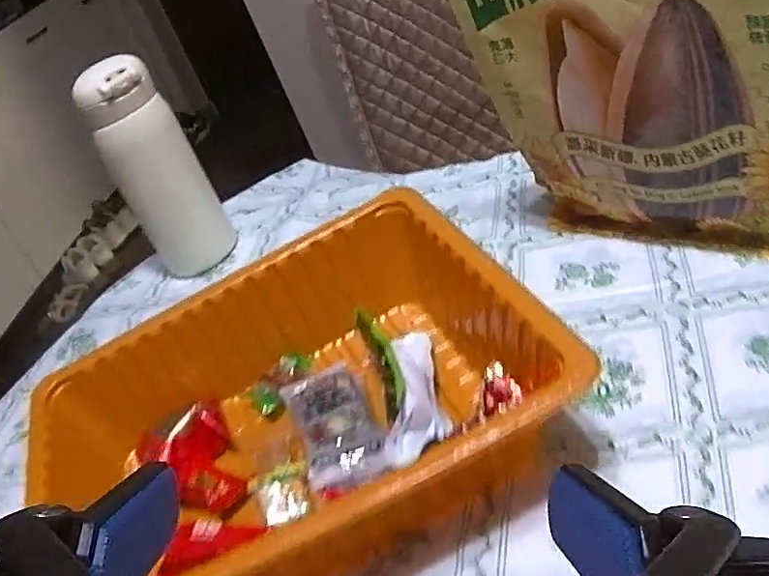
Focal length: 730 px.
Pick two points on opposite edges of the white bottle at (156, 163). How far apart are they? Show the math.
Real size ≈ 6.7 cm
Edges: (116, 184), (190, 146)
Size in pixels = √((190 − 116)² + (184 − 146)²) = 83 px
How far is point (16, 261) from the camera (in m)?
2.244
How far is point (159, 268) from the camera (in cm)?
63.3
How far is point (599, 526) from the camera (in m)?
0.110
